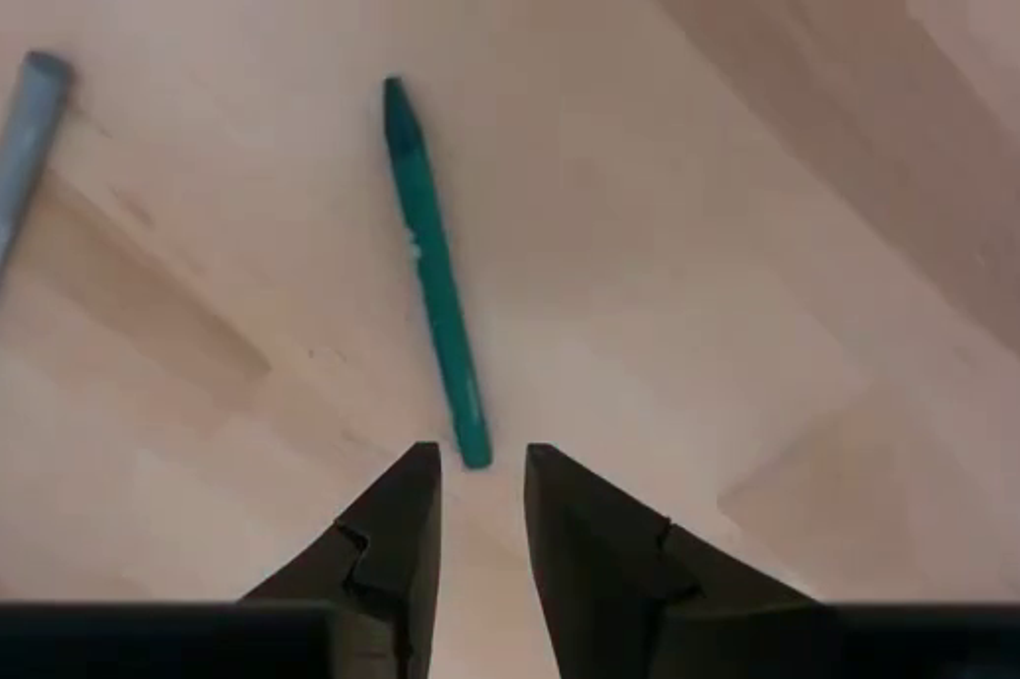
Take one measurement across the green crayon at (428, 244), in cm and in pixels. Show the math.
Actual size ~ 8.9 cm
Opposite edges: (391, 77), (478, 469)
Size in pixels = sqrt((478 - 391)**2 + (469 - 77)**2) = 402 px
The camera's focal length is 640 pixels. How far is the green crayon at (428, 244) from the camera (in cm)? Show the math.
Distance from the camera = focal length * actual size / size in pixels = 640 * 8.9 / 402 = 14.2 cm
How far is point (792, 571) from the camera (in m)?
0.164
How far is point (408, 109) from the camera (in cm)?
12.5
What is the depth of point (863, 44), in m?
0.115
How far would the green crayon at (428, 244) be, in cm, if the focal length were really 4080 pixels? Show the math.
Distance from the camera = focal length * actual size / size in pixels = 4080 * 8.9 / 402 = 90.3 cm
